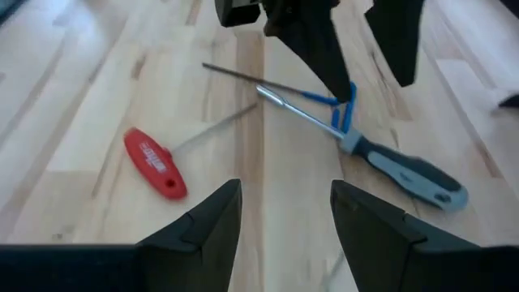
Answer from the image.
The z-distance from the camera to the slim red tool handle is 205 mm.
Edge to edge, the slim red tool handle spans 26 mm.
